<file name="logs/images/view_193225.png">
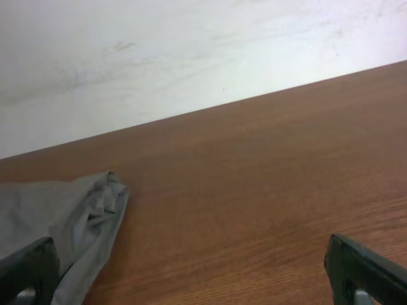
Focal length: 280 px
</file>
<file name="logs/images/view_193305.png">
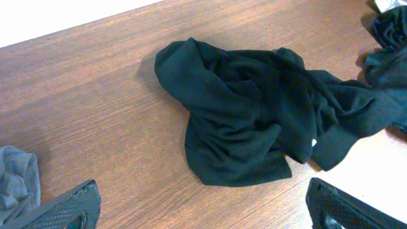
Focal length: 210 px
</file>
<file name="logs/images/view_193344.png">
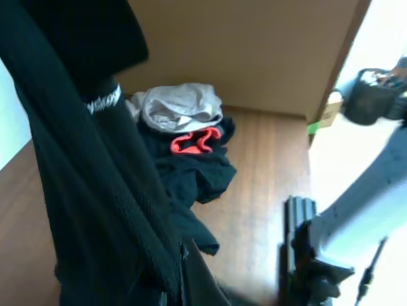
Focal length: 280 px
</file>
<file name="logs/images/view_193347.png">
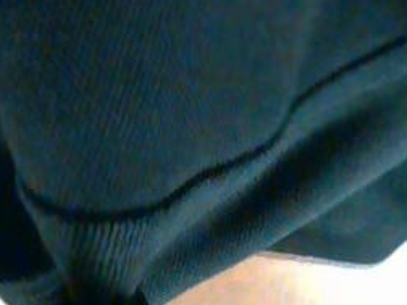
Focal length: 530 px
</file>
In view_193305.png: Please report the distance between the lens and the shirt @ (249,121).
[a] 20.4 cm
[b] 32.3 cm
b
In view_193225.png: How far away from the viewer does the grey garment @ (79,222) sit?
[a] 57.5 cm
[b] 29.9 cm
b
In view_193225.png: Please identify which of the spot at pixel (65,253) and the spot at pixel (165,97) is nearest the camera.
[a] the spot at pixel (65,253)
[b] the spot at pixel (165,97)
a
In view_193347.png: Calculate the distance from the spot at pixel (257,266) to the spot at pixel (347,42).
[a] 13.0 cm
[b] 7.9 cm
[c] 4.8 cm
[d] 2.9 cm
a
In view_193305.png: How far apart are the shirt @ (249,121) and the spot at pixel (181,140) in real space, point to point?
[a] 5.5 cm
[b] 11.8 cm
b
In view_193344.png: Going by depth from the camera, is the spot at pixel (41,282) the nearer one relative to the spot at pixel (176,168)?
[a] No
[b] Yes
b
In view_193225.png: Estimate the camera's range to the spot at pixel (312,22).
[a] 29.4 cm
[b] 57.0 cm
b
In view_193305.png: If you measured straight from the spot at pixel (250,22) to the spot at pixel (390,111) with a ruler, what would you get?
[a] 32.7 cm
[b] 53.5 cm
a
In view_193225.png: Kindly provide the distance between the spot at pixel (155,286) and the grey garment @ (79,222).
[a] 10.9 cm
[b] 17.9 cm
a
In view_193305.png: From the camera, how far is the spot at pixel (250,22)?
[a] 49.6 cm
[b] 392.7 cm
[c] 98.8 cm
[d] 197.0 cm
a
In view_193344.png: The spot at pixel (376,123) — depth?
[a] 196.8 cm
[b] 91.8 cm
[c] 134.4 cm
a
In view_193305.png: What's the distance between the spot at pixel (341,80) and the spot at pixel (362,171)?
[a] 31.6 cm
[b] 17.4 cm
b
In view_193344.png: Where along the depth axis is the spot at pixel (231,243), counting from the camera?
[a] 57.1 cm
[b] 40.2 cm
a
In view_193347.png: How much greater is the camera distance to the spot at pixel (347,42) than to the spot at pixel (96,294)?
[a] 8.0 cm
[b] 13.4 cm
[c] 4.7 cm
a
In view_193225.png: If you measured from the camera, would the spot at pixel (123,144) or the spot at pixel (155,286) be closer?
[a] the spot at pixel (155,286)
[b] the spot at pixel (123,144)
a
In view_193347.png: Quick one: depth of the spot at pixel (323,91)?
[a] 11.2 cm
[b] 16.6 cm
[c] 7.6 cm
b
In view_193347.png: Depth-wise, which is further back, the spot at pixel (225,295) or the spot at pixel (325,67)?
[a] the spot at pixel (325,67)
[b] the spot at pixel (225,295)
b
